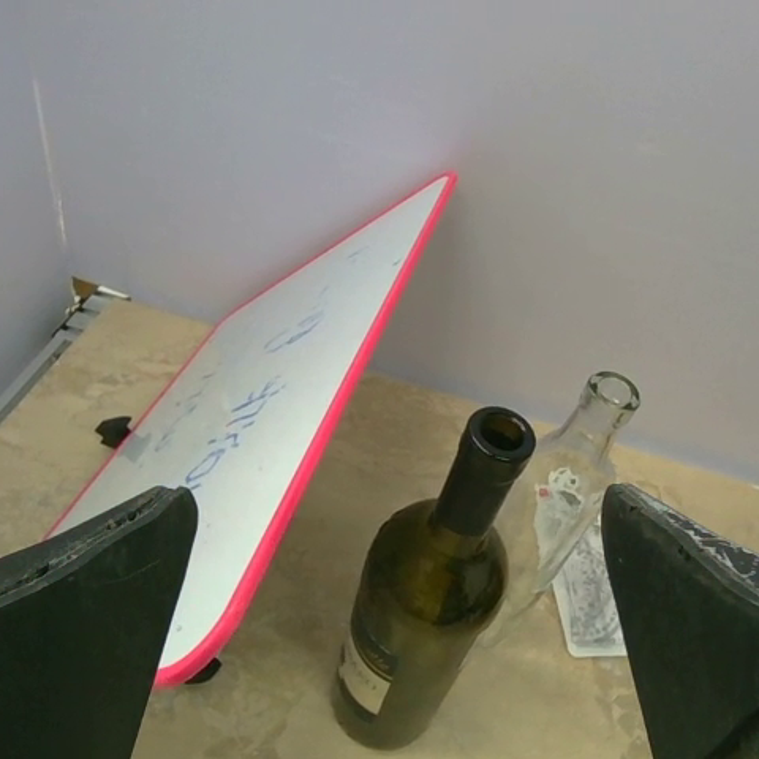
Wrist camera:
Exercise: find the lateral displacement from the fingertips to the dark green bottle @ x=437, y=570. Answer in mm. 11 millimetres to the right
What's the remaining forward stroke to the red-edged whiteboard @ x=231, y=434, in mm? Approximately 154 millimetres
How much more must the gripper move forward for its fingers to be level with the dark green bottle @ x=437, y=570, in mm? Approximately 72 millimetres
